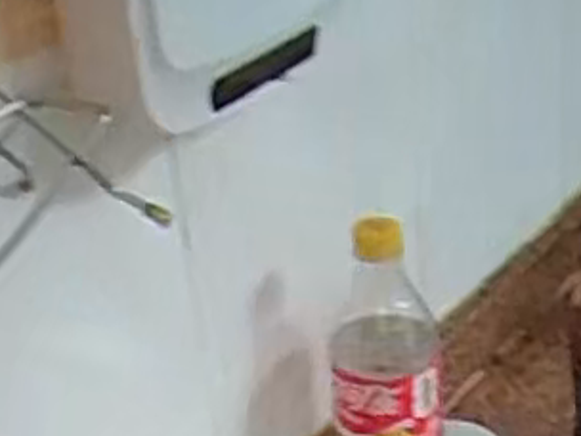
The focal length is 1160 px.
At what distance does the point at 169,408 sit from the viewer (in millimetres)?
774

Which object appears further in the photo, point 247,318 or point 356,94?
point 356,94

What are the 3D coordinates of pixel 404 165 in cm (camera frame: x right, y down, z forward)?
(13.2, -6.1, 136.3)

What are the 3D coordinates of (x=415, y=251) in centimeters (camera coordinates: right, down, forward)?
(16.2, 4.3, 151.5)

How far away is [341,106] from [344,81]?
5.9cm

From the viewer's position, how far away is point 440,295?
5.337 feet

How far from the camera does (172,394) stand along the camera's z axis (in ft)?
2.528

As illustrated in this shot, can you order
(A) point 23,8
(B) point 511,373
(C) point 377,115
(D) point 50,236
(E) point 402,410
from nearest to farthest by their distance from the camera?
(A) point 23,8 < (D) point 50,236 < (E) point 402,410 < (B) point 511,373 < (C) point 377,115

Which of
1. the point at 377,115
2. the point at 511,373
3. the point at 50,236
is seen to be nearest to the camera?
the point at 50,236

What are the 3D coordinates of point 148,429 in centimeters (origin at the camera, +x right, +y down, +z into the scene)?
(-9.6, 14.2, 77.2)

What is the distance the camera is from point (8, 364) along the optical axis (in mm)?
670

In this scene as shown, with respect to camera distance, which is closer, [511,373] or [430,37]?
[511,373]

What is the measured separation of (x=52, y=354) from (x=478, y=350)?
40.3cm

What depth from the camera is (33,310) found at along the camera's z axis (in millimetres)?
653

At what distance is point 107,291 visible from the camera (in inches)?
26.75

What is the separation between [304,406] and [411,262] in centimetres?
72.5

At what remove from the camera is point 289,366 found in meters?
0.806

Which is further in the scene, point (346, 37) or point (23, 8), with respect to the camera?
point (346, 37)

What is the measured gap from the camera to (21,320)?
654 millimetres

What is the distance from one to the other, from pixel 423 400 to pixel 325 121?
1.731 feet

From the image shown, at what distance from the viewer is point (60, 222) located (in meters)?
0.605

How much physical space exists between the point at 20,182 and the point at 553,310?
59.7cm

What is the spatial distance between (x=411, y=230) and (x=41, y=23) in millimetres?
979
